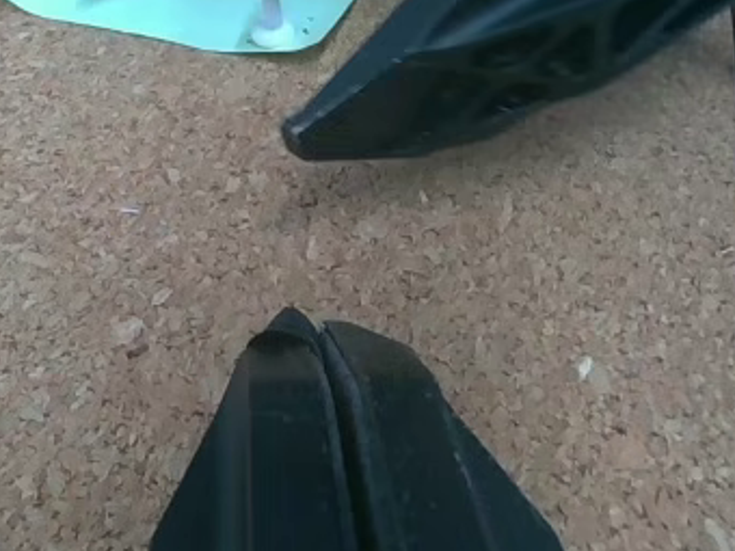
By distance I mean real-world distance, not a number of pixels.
direct distance the spot at (24, 420)–the spot at (176, 262) = 3.0 centimeters.
lens-to-spot at (24, 420) distance = 9.8 centimeters.
deeper object, the spot at (362, 385) vs the spot at (483, 163) = The spot at (483, 163).
dist the spot at (362, 385) to the spot at (539, 286) = 4.5 centimeters.
farther from lens, the spot at (390, 390) or the spot at (539, 286) = The spot at (539, 286).
the spot at (176, 262) camera depth = 11.6 centimeters.
camera-to-spot at (465, 217) distance = 12.6 centimeters.
